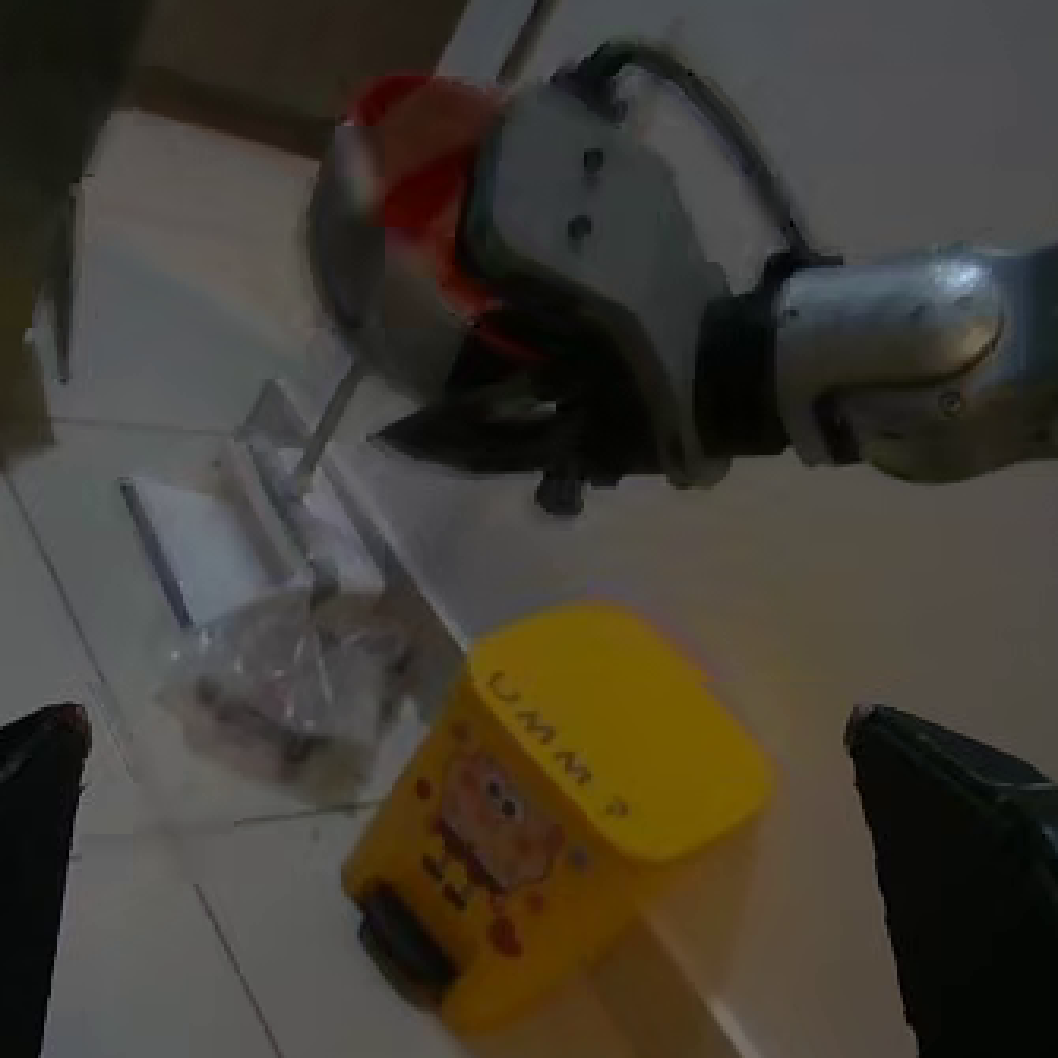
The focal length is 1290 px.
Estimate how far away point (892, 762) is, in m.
0.103
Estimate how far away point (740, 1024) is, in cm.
94.2
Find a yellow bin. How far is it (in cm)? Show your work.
Location: (579, 772)
Opposite edges: (373, 951), (687, 663)
Apparent size = sqrt((687 - 373)^2 + (951 - 663)^2) = 426 px
Real size ≈ 30.9 cm
Depth = focal length * real size / apparent size = 1290 * 30.9 / 426 = 93.6 cm
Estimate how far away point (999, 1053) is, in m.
0.085
